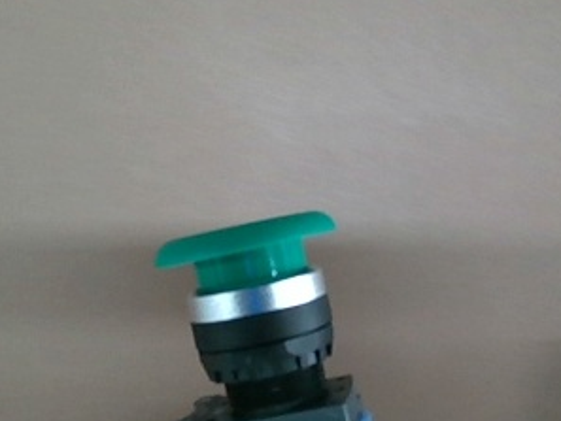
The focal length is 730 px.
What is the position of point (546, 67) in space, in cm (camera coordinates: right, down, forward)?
(10.0, -5.4, 26.9)

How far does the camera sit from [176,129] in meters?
0.28

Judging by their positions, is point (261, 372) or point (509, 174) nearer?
point (261, 372)

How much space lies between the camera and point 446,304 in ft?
0.90

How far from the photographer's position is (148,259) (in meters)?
0.28

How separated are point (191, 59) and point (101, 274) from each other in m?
0.09

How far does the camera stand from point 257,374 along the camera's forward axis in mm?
150

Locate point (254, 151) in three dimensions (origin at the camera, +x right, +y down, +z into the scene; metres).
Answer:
(-0.009, -0.021, 0.274)

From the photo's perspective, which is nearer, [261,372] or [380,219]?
[261,372]

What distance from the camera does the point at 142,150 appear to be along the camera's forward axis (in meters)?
0.28

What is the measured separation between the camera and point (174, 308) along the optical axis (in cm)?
27.7

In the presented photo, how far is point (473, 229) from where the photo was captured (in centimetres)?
27.3

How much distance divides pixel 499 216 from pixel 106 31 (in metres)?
0.16

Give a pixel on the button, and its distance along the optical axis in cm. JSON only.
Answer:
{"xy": [257, 359], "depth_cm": 15.0}

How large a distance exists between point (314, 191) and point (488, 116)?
0.234ft

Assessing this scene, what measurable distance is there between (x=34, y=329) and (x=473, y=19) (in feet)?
0.66

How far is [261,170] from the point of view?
0.900 ft
